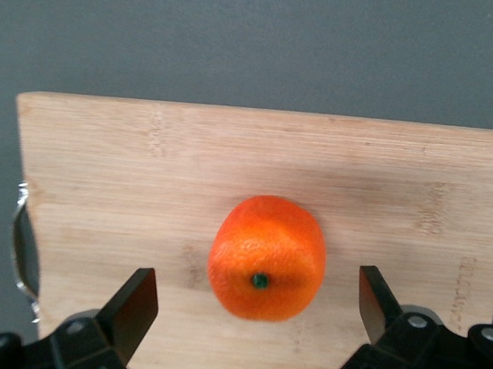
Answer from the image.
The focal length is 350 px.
From the image, the width of the orange at (267, 256) is estimated at 6.4 cm.
